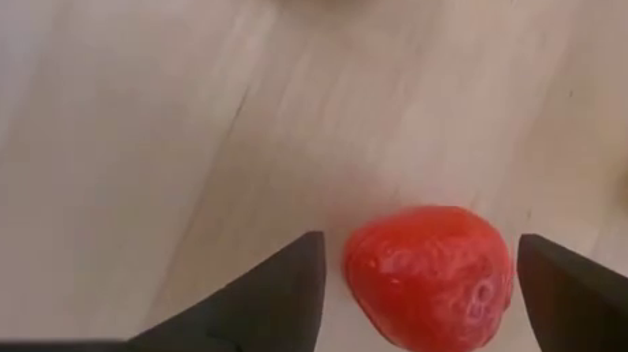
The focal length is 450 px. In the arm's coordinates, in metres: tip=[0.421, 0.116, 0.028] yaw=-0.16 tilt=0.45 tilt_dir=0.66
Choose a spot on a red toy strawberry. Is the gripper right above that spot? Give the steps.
Red toy strawberry: at (430, 283)
Spot straight below the gripper: (421, 261)
Offset right in the picture ≈ 0.002 m
Offset up in the picture ≈ -0.005 m
Picture right, in the arm's axes = (cos(yaw), sin(yaw)) = (cos(-0.16), sin(-0.16)) = (0.987, -0.159)
Picture up, in the arm's axes = (-sin(yaw), cos(yaw)) = (0.159, 0.987)
Move = offset right × picture right + offset up × picture up = 0.002 × (0.987, -0.159) + (-0.005) × (0.159, 0.987) = (0.001, -0.005) m
Target = tip + move = (0.421, 0.116) + (0.001, -0.005) = (0.422, 0.111) m
Distance to move = √(0.001² + (-0.005)²) = 0.005 m
Lined up (within 0.02 m)? 0.005 < 0.02, so yes
